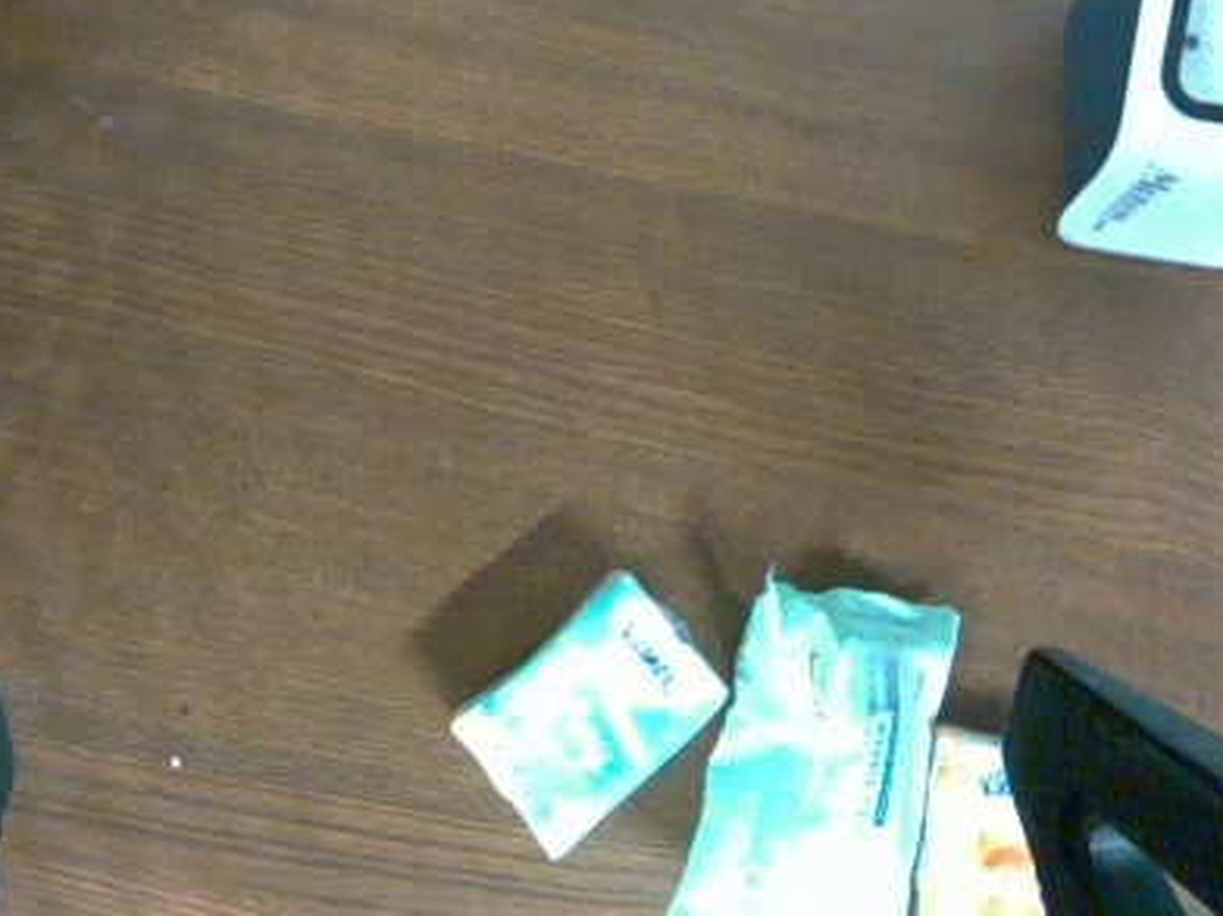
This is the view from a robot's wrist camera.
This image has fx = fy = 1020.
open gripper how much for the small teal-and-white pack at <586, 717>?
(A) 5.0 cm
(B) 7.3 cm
(A)
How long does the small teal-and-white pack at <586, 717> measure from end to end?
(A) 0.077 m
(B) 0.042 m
(A)
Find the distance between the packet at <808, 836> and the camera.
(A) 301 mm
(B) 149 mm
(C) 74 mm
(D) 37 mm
(A)
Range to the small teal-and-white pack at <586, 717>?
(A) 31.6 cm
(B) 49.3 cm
(A)
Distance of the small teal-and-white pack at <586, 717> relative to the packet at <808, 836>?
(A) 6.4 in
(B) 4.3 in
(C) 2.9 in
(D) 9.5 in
(C)
